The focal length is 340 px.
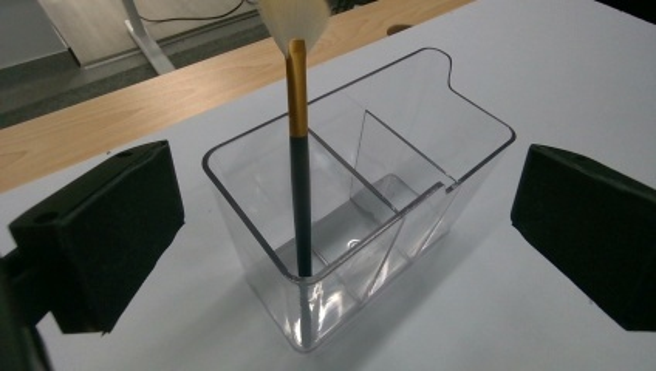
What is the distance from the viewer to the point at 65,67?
1270 mm

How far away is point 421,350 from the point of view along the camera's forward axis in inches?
6.99

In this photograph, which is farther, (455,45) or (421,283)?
(455,45)

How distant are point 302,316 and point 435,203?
64 millimetres

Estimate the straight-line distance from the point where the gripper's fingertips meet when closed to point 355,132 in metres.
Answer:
0.072

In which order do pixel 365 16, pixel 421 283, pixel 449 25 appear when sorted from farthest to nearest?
pixel 365 16, pixel 449 25, pixel 421 283

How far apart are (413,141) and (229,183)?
0.407 feet

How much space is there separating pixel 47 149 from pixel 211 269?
0.195 meters

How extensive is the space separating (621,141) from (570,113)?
4.6cm

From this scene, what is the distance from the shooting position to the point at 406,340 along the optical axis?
0.590 ft

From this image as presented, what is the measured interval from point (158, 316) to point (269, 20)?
160mm

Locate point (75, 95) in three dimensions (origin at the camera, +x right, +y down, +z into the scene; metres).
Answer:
(-0.912, -0.327, 1.200)

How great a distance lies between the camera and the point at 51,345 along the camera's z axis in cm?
16.8

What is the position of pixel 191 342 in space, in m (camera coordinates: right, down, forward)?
(-0.071, 0.081, 0.173)

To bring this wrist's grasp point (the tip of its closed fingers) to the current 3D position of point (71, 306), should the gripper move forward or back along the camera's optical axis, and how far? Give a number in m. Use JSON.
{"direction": "back", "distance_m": 0.050}

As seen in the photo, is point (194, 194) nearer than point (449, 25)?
Yes

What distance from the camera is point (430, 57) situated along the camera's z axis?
0.560 ft

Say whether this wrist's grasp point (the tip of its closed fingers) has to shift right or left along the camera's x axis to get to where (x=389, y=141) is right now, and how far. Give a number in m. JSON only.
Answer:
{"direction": "right", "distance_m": 0.026}

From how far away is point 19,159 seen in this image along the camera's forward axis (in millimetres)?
264

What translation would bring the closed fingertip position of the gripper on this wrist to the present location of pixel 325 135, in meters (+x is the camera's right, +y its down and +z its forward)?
(-0.006, -0.019, 0.052)

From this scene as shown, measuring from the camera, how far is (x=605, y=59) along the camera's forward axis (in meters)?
0.373

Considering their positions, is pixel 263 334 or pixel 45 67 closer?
pixel 263 334

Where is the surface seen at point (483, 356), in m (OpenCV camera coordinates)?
(0.083, 0.091, 0.177)

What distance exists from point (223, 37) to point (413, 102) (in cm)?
154.8

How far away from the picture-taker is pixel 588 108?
0.314 metres

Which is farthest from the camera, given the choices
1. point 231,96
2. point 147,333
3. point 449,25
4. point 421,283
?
point 449,25

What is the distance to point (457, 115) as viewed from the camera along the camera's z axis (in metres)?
0.177
